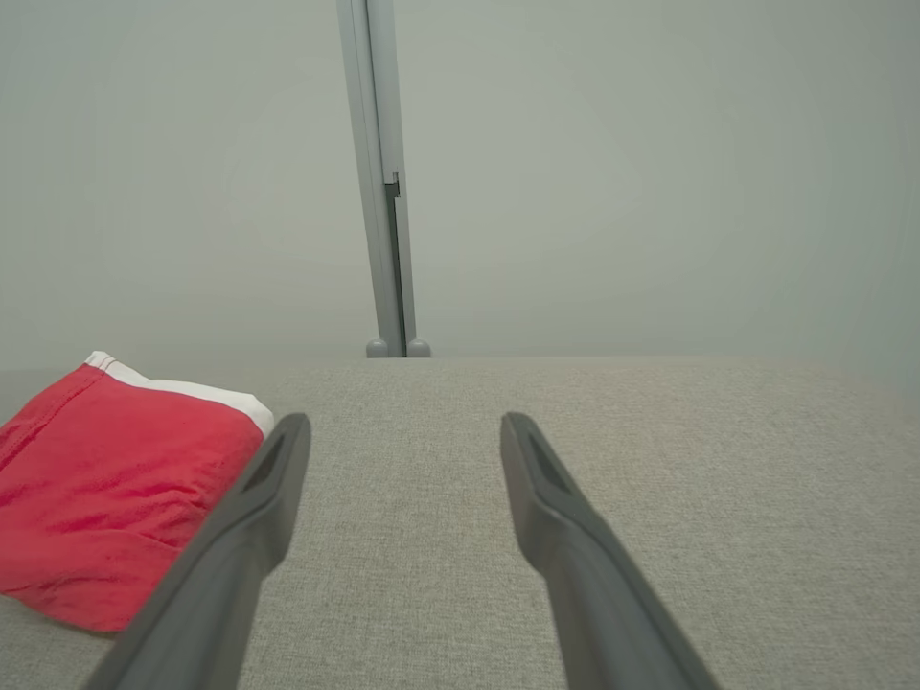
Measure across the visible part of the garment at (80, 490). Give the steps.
Physical span: about 15.1 cm
Edge pixels: (4, 593), (162, 382)
Span in the image = sqrt((162 - 4)^2 + (593 - 382)^2) = 264 px
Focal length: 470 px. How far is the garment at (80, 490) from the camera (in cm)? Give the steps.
Distance from the camera = focal length * physical span / span in the image = 470 * 15.1 / 264 = 26.9 cm
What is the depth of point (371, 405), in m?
0.38
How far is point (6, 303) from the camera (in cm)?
88.3
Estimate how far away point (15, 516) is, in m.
0.26
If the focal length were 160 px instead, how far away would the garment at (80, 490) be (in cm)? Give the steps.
Distance from the camera = focal length * physical span / span in the image = 160 * 15.1 / 264 = 9.2 cm
